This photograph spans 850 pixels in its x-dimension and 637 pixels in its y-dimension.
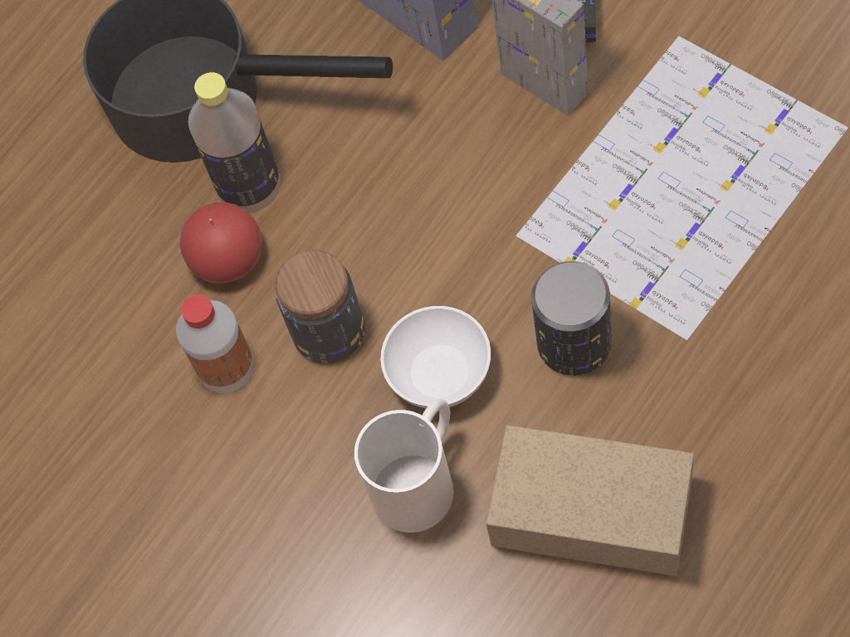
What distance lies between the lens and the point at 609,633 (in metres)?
1.61

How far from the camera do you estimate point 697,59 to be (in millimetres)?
1875

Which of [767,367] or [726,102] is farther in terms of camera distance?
[726,102]

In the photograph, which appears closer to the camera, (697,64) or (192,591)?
(192,591)

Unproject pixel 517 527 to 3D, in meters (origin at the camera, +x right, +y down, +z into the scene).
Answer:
(0.084, 0.191, 1.599)

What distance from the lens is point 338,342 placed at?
1722mm

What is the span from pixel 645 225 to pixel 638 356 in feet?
0.48

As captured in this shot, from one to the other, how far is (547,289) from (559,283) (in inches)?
0.51

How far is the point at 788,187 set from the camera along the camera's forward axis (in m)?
1.79

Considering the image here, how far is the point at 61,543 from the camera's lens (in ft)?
5.61

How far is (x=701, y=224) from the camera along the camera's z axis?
1.79 metres

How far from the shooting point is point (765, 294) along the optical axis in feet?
5.72

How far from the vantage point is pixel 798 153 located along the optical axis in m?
1.81

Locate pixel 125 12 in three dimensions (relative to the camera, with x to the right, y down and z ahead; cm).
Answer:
(-32.3, -33.1, 189.3)

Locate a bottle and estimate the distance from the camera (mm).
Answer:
[233,145], 1736 mm

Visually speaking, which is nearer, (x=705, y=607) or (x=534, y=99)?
(x=705, y=607)

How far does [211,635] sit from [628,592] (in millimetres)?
394

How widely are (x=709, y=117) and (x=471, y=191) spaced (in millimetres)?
263
